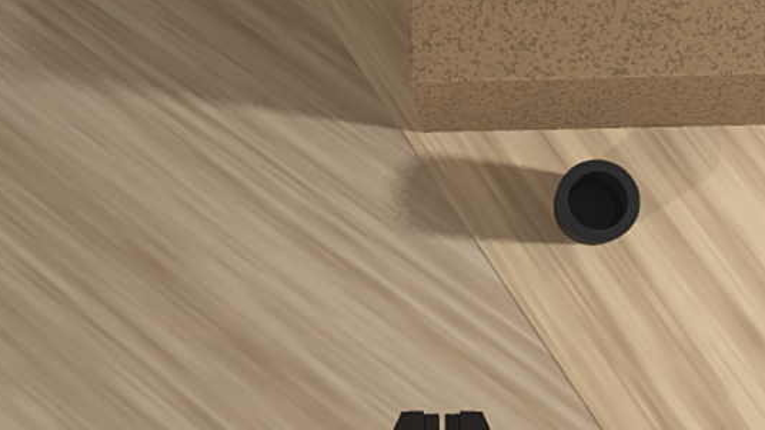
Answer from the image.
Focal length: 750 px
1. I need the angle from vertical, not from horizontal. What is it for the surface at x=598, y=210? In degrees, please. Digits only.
90
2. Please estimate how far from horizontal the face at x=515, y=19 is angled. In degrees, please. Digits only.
0
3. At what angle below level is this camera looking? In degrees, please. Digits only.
78
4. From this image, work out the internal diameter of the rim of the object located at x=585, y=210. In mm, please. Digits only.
22
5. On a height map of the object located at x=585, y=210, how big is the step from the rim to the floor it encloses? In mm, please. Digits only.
21
